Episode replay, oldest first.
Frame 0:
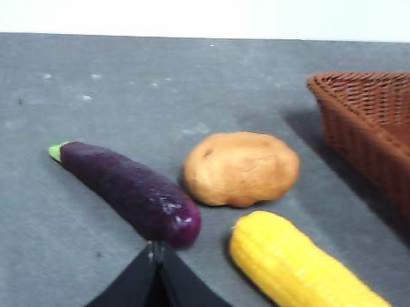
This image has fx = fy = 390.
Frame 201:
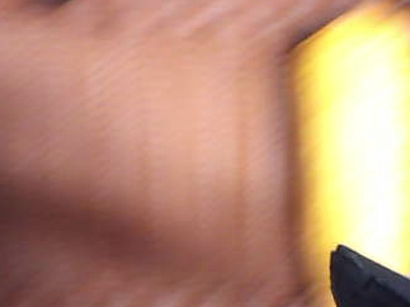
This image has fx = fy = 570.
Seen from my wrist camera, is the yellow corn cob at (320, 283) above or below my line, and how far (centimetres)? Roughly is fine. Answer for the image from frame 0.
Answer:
down 6
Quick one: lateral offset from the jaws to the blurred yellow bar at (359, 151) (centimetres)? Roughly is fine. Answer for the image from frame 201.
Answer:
right 9
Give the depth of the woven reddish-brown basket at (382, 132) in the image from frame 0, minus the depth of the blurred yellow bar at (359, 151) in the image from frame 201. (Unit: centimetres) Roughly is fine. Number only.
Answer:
10
